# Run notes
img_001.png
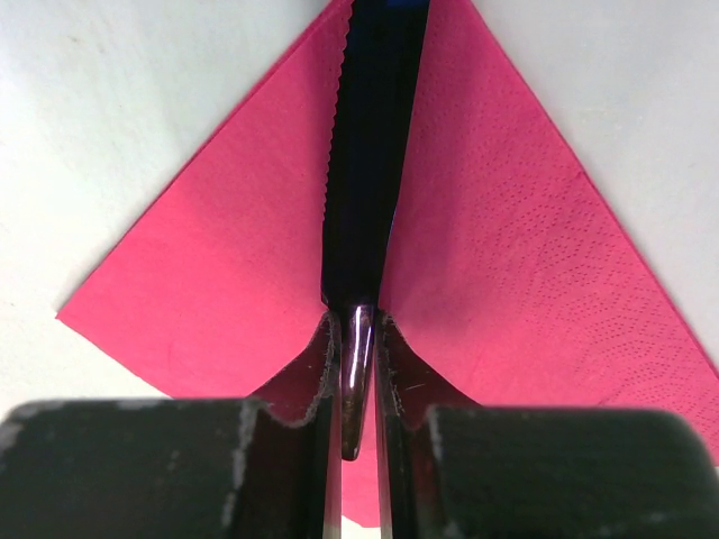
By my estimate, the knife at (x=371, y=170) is 11.7 centimeters from the camera.
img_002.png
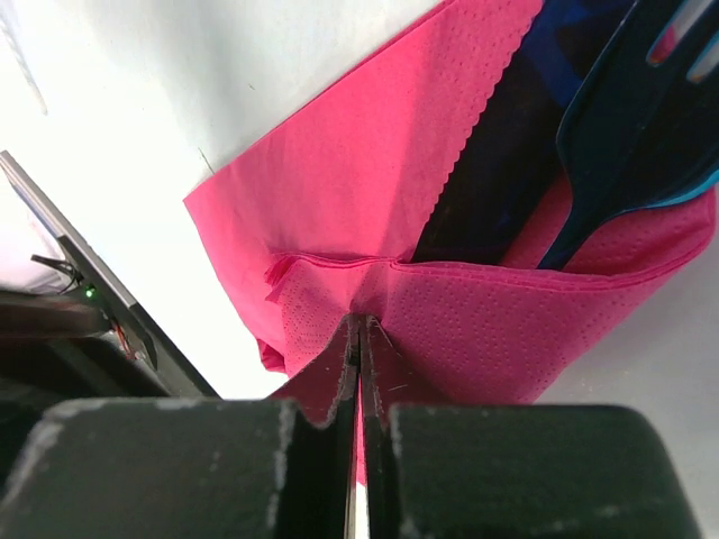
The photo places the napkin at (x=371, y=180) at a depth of 12.0 centimeters.
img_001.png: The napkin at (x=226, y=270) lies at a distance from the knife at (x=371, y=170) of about 6.7 centimeters.
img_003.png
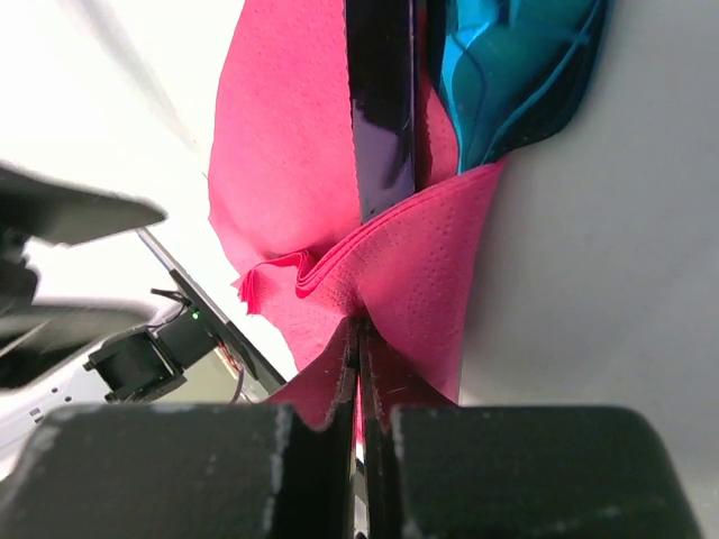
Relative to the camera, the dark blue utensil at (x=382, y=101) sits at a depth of 7.9 centimeters.
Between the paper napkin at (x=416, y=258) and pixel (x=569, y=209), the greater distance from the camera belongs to the paper napkin at (x=416, y=258).
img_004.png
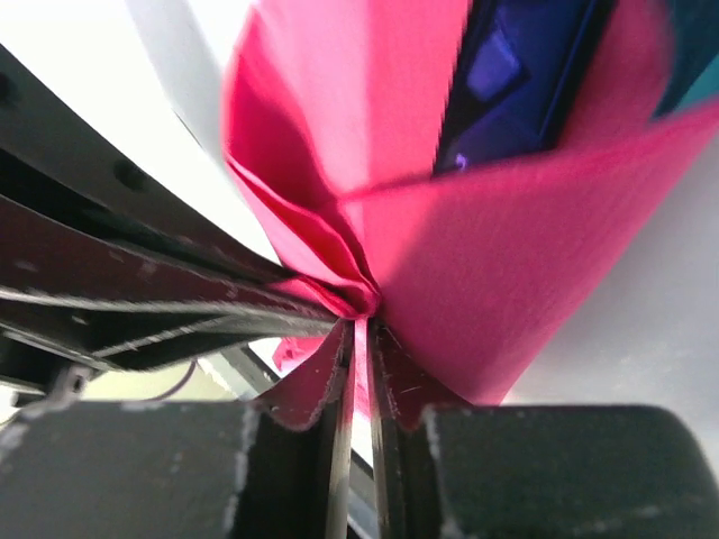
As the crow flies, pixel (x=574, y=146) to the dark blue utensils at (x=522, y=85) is 1.2 centimeters.
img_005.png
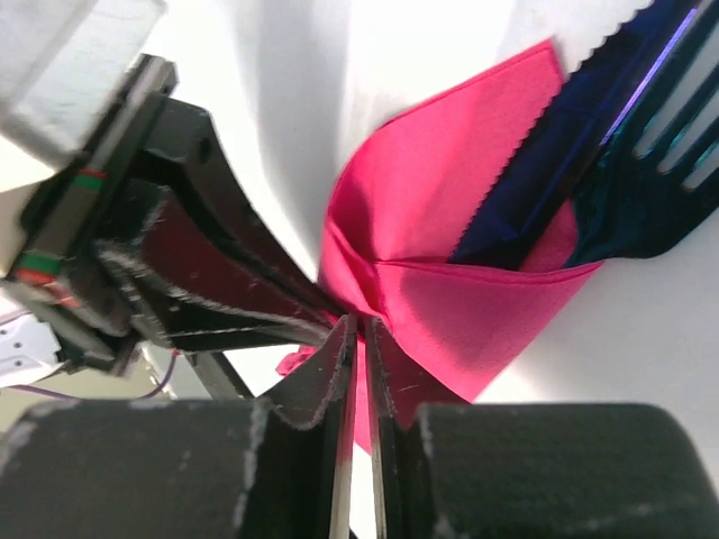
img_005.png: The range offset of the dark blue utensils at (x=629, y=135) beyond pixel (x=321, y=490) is 2.9 centimeters.
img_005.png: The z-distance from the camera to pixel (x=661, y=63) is 8.2 centimeters.
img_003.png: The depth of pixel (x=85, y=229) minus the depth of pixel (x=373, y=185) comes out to 10.7 centimeters.
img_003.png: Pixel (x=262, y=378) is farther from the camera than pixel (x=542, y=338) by 44.3 centimeters.
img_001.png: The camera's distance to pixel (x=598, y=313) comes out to 13.7 centimeters.
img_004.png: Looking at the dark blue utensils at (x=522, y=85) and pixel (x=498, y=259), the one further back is pixel (x=498, y=259).
